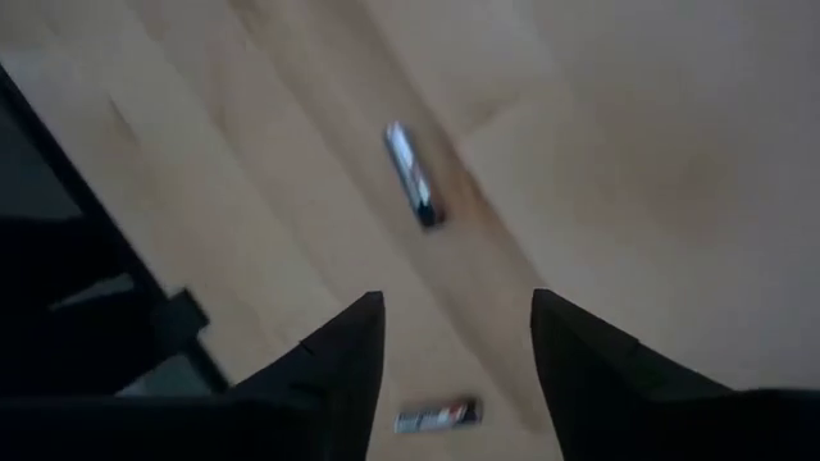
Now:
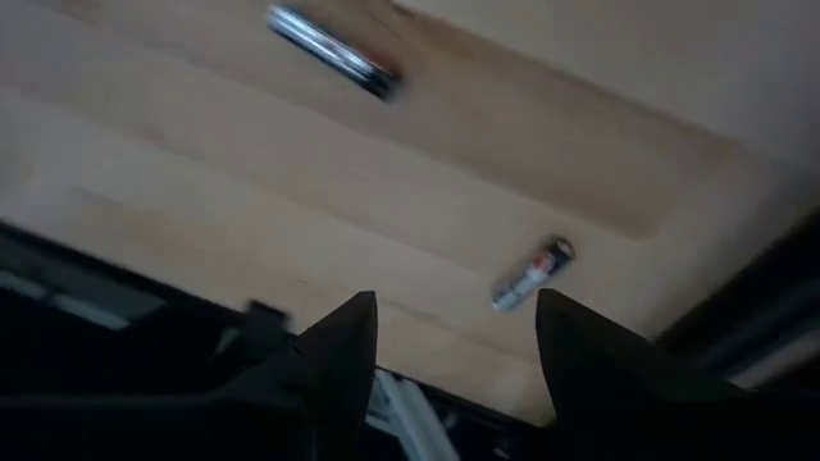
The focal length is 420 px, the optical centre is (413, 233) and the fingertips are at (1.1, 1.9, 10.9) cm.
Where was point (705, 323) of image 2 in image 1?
out of view
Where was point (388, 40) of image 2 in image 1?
[453, 194]
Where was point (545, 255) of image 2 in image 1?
[462, 406]
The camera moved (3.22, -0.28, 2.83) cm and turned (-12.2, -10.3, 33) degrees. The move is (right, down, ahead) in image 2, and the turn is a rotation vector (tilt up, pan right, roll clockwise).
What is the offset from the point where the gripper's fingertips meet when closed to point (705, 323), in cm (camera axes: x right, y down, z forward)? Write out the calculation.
Same point in image 1: out of view, so can't triangulate
Depth ~ 16.3 cm
Right of the camera ~ 11.5 cm
Down from the camera ~ 3.5 cm
Offset = (right, down, depth) - fingertips = (11.5, 3.5, 16.3) - (1.1, 1.9, 10.9) = (10.4, 1.6, 5.4) cm
Would closing now pinch that exact spot? no
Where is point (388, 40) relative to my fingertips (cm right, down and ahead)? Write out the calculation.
Same point in image 1: (453, 194)
Lens distortion: small
Without the rotation = (453, 194) rotated by (12.2, 10.3, -33) degrees = (474, 64)
Disparity in x = 474 - 388 = 86 px
Pixels from centre = 474 - 413 = 61 px
Depth = (focal length * move right - pixels from centre * move ahead) / disparity = (420 * 3.22 - 61 * 2.83) / 86 = (1352.4 - 172.63) / 86 = 1179.77 / 86 = 13.7 cm
Right of the camera = (x - centre x) * depth / focal length = (388 - 413) * 13.7 / 420 = -0.8 cm
Down from the camera = (y - centre y) * depth / focal length = (40 - 233) * 13.7 / 420 = -6.3 cm
Offset = (right, down, depth) - fingertips = (-0.8, -6.3, 13.7) - (1.1, 1.9, 10.9) = (-1.9, -8.2, 2.8) cm
Would closing now pinch that exact spot? no
